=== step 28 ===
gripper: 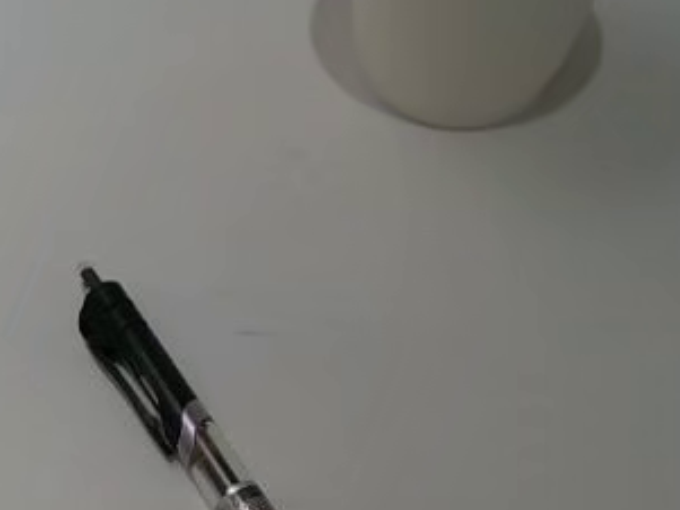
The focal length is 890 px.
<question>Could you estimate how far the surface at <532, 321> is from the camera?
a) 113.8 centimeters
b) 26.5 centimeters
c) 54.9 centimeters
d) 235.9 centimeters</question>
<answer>b</answer>
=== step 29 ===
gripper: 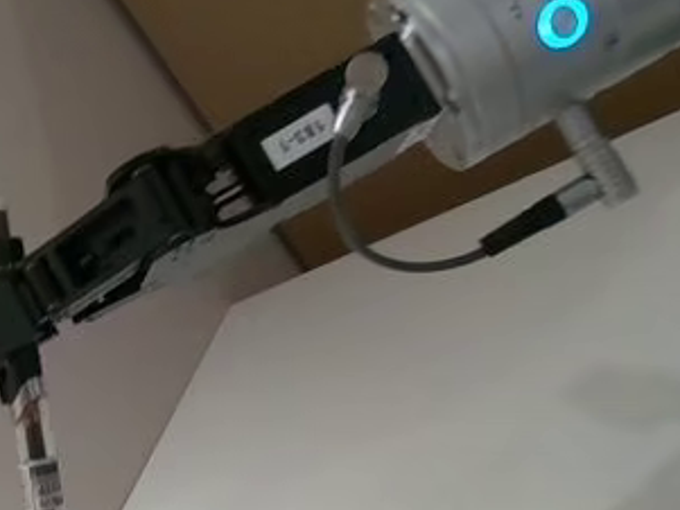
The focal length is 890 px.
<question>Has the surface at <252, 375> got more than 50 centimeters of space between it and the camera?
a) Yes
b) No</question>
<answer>a</answer>
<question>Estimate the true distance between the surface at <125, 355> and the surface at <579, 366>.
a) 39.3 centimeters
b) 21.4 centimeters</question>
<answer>a</answer>
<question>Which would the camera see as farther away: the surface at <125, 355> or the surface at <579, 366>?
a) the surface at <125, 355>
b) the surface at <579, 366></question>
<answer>a</answer>
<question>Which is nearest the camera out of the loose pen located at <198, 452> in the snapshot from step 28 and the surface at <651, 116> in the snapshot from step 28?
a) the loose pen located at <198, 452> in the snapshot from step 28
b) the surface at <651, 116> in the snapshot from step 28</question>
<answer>a</answer>
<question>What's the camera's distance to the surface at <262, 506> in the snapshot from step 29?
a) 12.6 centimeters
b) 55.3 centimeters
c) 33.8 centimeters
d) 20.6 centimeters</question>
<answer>b</answer>
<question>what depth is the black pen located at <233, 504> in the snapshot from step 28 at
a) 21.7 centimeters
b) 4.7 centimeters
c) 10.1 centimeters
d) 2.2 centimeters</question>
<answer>a</answer>
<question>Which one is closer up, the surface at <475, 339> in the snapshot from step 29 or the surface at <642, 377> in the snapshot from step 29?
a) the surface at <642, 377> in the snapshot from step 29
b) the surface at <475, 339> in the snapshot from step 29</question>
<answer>a</answer>
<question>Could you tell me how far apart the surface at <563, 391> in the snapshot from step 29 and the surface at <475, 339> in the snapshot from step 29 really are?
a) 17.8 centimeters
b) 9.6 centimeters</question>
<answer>b</answer>
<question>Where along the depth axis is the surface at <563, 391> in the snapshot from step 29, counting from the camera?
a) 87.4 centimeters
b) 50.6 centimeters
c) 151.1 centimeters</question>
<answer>b</answer>
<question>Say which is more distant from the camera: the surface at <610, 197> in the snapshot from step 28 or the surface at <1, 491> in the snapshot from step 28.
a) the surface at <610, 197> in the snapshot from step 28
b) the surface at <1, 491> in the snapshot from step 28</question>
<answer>a</answer>
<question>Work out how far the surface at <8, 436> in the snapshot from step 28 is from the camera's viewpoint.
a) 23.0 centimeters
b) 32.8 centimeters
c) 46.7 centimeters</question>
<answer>a</answer>
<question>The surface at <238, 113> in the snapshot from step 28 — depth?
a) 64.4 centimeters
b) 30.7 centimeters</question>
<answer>b</answer>
